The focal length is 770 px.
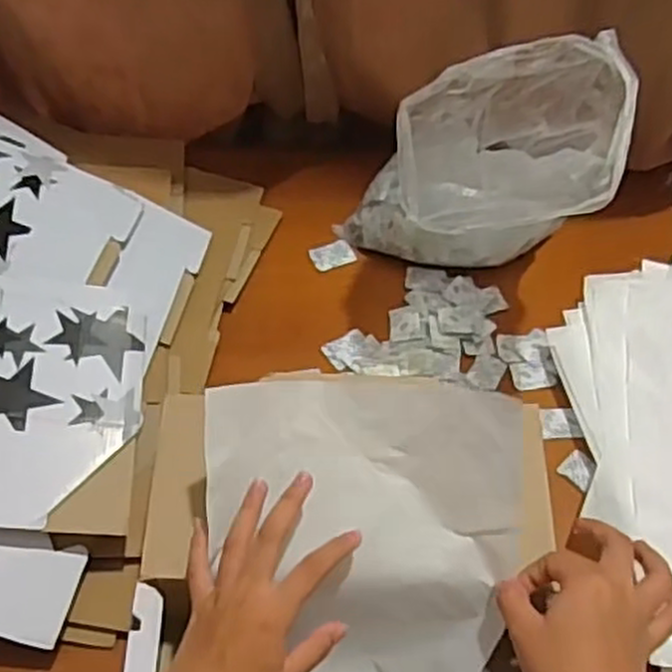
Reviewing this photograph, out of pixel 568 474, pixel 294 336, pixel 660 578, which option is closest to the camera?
pixel 660 578

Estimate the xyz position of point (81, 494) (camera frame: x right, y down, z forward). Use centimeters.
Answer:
(-18.9, 11.8, 55.1)

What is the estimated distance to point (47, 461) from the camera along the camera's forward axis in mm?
552

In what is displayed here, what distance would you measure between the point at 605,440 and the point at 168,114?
1.777 feet

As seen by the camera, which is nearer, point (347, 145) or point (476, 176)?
point (476, 176)

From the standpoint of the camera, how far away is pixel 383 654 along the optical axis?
1.757ft

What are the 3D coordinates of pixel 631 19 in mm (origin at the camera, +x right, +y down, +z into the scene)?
(235, -247, 680)

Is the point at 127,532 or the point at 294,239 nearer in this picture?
the point at 127,532

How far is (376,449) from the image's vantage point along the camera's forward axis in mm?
500

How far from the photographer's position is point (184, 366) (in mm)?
683

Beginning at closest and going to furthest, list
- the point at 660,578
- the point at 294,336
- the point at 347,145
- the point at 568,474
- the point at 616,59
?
the point at 660,578 < the point at 616,59 < the point at 568,474 < the point at 294,336 < the point at 347,145

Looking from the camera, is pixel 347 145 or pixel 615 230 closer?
pixel 615 230

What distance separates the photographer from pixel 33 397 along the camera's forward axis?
0.571 meters

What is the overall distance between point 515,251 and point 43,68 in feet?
1.602

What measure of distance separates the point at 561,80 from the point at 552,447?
28.8 centimetres

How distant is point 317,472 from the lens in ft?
1.635

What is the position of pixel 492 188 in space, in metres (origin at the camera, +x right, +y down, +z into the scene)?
(0.124, -0.114, 0.656)

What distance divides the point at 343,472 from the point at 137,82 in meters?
0.497

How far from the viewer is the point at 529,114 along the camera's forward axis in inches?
25.35

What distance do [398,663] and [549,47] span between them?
17.41 inches

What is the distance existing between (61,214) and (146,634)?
1.291 ft

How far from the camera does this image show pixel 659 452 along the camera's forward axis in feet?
2.143

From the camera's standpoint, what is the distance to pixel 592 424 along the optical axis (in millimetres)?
664
